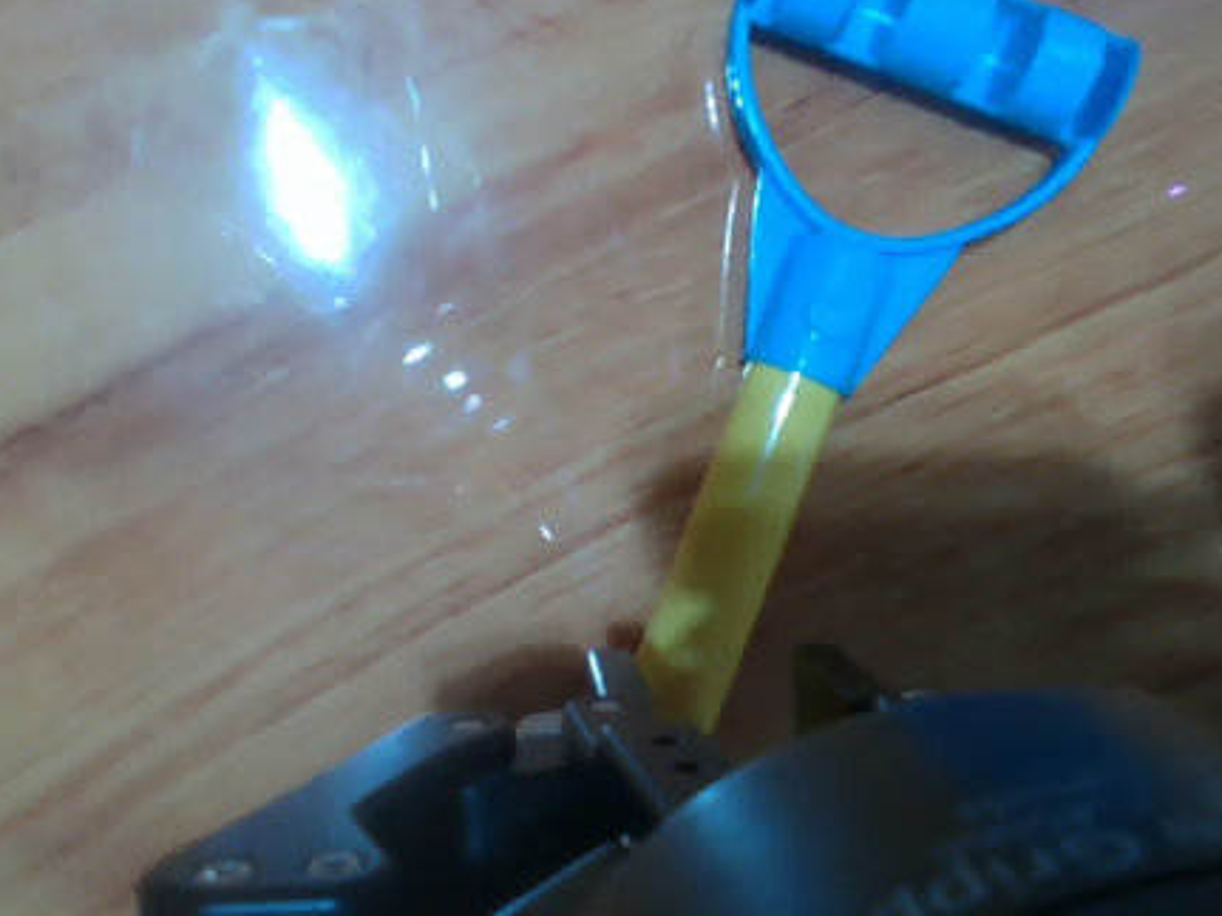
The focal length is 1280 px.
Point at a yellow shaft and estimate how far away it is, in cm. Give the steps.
Location: (761, 466)
Endpoints: (684, 528), (775, 562)
Apparent span = sqrt((775 - 684)**2 + (562 - 528)**2) = 97 px
Physical span ~ 1.9 cm
Depth = focal length * physical span / apparent span = 1280 * 1.9 / 97 = 25.1 cm
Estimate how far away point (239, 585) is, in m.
0.269
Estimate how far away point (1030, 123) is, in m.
0.254
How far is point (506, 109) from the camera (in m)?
0.264
